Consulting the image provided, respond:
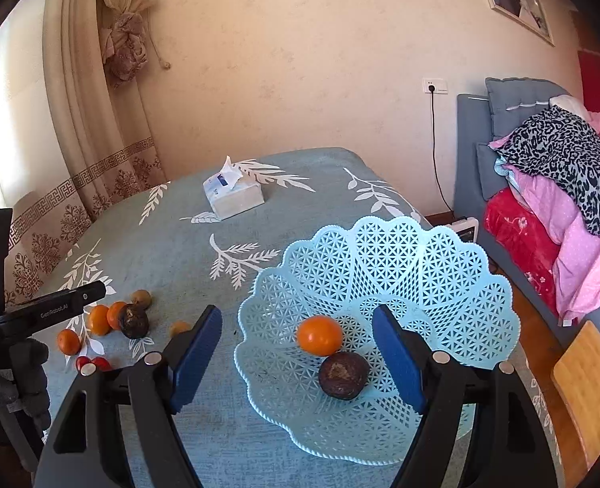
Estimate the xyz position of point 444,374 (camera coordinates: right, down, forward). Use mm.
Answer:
(47, 42, 62)

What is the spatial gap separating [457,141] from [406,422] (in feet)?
5.152

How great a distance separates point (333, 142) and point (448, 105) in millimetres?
762

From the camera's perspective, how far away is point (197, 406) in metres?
0.166

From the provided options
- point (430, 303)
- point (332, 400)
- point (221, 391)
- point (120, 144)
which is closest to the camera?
point (332, 400)

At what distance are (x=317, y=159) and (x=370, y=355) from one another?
0.469 metres

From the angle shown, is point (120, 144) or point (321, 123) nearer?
point (120, 144)

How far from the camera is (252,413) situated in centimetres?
16.0

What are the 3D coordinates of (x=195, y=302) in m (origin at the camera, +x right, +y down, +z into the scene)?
(-0.126, 0.070, 0.271)

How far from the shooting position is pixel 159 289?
29.9 centimetres

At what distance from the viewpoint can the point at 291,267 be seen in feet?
0.762

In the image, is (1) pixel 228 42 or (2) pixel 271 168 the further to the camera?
(1) pixel 228 42

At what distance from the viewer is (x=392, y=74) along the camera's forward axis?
3.200 ft

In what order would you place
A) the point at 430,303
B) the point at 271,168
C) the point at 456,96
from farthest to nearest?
the point at 456,96
the point at 271,168
the point at 430,303

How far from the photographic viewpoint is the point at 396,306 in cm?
21.4

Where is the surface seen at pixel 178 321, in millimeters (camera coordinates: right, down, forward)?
(-127, 82, 227)

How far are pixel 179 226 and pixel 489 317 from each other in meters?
0.484

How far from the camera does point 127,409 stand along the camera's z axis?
0.507ft

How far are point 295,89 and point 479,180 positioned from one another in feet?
3.655

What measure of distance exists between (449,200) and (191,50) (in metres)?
1.738

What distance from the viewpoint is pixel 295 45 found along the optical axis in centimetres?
87.1

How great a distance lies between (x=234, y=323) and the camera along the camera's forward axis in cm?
23.9

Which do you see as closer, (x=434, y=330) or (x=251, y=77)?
(x=434, y=330)
